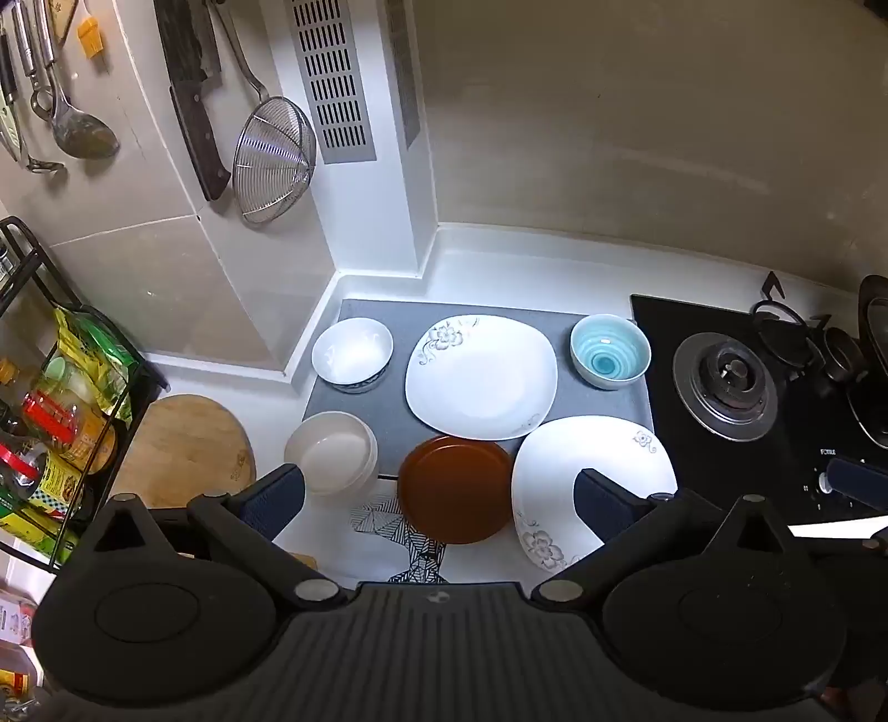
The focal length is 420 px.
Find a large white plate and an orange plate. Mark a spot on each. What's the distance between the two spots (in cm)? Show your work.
Large white plate: pixel (482, 377), depth ≈ 59.2 cm
Orange plate: pixel (454, 485), depth ≈ 50.6 cm
Offset across the image ≈ 14.0 cm
Depth offset = 59.2 − 50.6 = 8.6 cm
Straight-line distance = √(offset across the image² + depth offset²) = √(14.0² + 8.6²) = 16.4 cm
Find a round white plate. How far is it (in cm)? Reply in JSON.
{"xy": [617, 447], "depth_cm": 50.4}
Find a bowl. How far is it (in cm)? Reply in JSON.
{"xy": [353, 354], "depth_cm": 57.9}
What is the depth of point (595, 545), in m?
0.445
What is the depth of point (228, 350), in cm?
54.9
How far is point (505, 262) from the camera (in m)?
0.744
